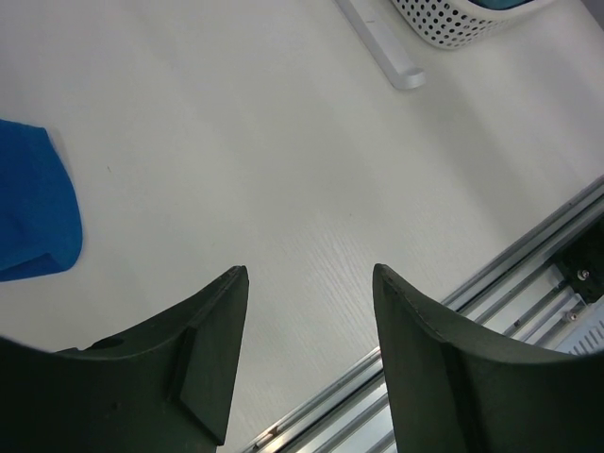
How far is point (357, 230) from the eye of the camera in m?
0.387

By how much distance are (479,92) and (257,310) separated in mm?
399

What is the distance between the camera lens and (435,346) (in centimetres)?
7.4

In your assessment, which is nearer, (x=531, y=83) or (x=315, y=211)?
(x=315, y=211)

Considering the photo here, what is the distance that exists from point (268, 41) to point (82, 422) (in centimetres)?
44.0

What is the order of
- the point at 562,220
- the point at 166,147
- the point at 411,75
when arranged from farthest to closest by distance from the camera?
the point at 562,220, the point at 411,75, the point at 166,147

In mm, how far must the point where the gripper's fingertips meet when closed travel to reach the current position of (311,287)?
214

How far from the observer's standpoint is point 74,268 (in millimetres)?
311

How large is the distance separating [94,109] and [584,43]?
0.690m

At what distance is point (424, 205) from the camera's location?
1.365 ft

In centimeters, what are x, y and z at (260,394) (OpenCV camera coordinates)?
(-4.1, 14.8, 32.4)

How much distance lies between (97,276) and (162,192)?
0.304 feet

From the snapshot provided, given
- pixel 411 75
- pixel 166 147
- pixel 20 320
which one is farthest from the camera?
pixel 411 75

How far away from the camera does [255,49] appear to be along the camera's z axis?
0.411 metres

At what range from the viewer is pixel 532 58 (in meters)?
0.526

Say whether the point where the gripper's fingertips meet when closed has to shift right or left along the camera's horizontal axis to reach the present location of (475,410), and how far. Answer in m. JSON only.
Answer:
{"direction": "right", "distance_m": 0.026}

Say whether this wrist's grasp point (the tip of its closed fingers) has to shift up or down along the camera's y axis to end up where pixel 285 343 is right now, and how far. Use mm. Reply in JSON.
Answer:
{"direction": "down", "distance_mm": 88}

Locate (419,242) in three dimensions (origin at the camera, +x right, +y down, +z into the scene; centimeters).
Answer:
(12.3, 1.6, 40.3)

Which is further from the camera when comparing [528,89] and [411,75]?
[528,89]

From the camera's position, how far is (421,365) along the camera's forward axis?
8.3 cm

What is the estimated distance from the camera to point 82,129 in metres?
0.341

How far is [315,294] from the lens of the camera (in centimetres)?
35.9

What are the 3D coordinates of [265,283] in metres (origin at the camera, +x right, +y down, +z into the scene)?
(-0.039, 0.053, 0.349)

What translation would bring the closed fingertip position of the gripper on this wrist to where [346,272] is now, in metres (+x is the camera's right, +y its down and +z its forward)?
(0.039, 0.026, 0.224)

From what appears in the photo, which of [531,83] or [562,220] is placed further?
[531,83]

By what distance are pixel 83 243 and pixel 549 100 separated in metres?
0.602

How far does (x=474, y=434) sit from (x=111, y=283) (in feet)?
1.054
